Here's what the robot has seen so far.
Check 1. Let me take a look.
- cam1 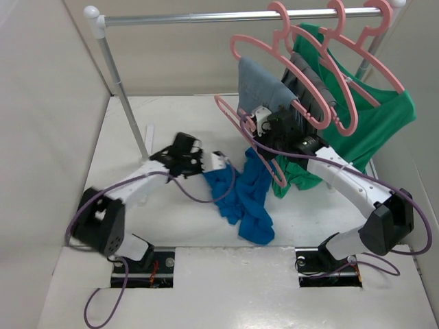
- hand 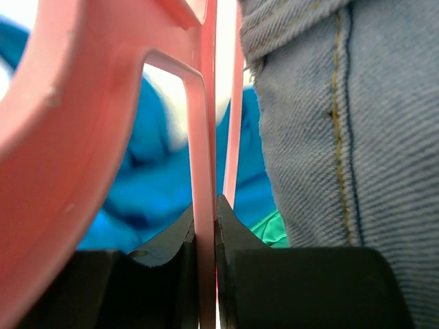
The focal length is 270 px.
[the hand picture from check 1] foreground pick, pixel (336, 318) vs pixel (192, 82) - Pixel (336, 318)
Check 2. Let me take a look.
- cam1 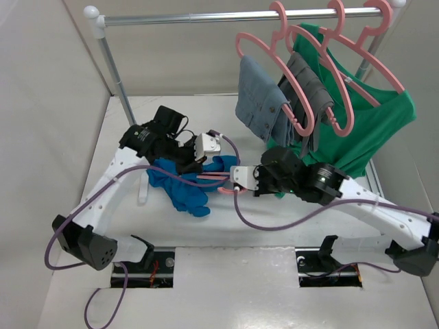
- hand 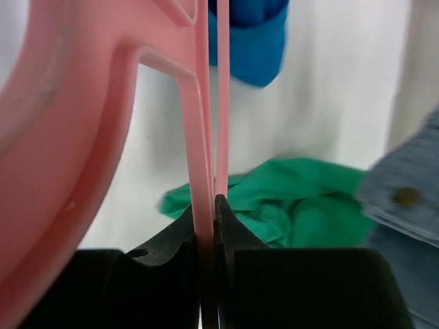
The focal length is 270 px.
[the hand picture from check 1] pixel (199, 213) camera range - 9 centimetres
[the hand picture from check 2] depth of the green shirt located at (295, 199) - 48 centimetres
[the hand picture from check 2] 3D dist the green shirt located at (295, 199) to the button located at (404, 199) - 31 centimetres
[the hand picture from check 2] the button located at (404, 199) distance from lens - 18 centimetres
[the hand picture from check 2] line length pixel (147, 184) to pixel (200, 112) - 29 centimetres
